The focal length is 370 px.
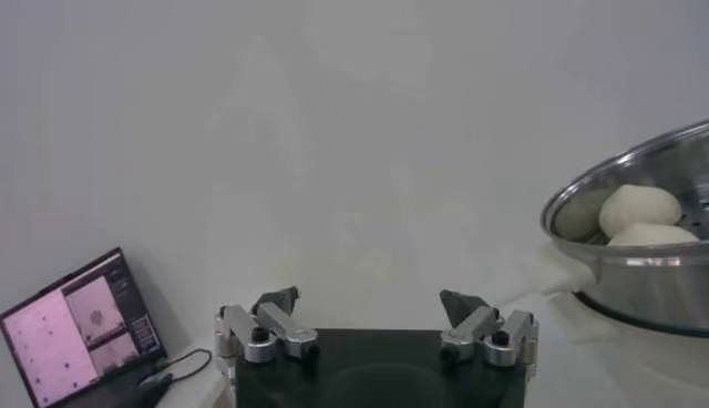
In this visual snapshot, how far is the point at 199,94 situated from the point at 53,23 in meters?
0.34

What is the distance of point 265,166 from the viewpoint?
71.6 centimetres

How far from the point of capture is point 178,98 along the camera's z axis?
720mm

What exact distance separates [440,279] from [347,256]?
18.5cm

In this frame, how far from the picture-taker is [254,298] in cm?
75.6

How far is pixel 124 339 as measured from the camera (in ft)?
2.42

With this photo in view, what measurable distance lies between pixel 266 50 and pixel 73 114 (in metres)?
0.44

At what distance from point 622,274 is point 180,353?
80.5 centimetres

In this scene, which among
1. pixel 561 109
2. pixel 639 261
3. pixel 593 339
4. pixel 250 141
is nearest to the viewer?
pixel 639 261

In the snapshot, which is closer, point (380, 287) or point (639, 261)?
point (639, 261)

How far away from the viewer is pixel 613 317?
0.31m

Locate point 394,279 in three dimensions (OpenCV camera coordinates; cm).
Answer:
(7.5, 14.5, 71.2)

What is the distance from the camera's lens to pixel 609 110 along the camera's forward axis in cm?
60.6

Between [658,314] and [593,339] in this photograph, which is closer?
[658,314]

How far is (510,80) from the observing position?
631mm

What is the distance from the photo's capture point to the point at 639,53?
57.6 cm

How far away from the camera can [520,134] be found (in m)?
0.64

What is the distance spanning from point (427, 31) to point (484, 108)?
16.8cm

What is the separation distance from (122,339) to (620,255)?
858 mm

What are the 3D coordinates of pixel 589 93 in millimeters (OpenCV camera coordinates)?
(395, -189, 610)

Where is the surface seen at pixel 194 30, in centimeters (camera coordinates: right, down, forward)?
(-31.2, -33.7, 69.7)

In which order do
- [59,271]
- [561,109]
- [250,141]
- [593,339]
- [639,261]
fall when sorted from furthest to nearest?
[59,271]
[250,141]
[561,109]
[593,339]
[639,261]

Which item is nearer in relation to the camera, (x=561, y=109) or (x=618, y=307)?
(x=618, y=307)
